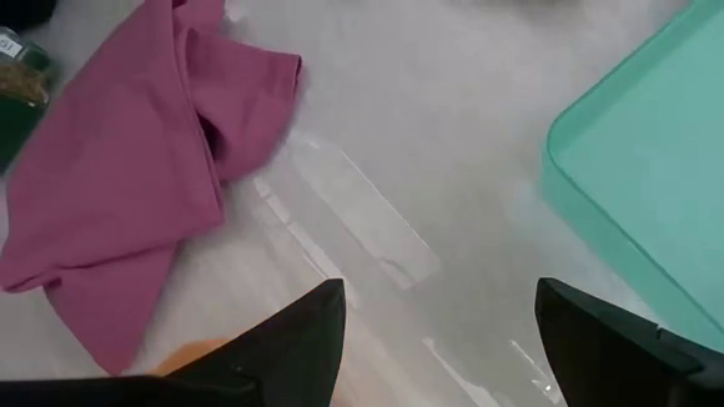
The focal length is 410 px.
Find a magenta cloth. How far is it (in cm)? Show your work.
Pixel: (112, 187)
Edge pixels: (49, 298), (224, 35)
Size in pixels = sqrt((224 - 49)**2 + (298 - 35)**2) = 316 px
Actual size ~ 20.0 cm
Depth = focal length * actual size / size in pixels = 410 * 20.0 / 316 = 25.9 cm
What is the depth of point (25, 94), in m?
0.292
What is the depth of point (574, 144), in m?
0.251
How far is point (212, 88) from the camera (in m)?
0.260
